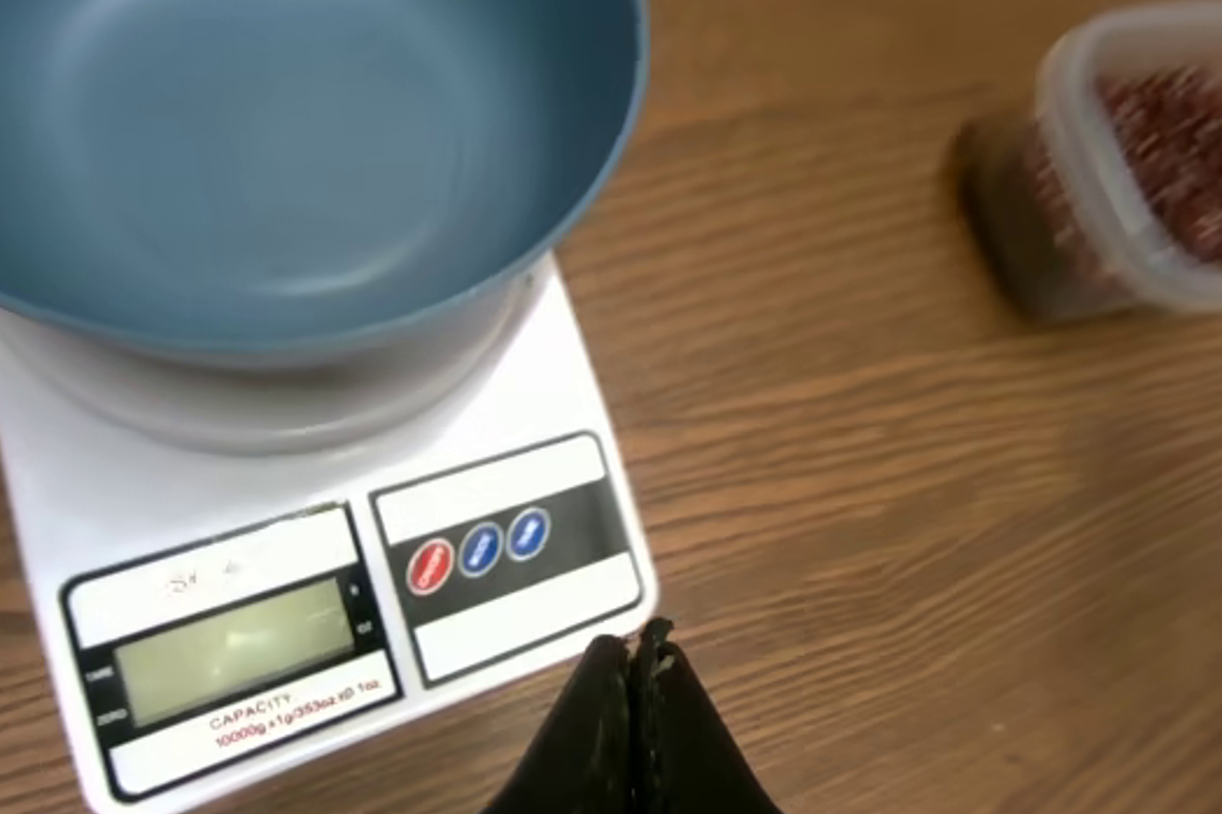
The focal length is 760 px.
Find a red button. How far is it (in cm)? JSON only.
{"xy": [432, 565], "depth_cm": 20.9}
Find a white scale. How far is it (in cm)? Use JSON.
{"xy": [285, 595], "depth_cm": 19.5}
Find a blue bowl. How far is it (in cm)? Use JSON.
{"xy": [239, 171], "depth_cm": 20.1}
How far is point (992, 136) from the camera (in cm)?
35.1
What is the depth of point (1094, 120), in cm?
26.4
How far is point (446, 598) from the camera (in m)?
0.209
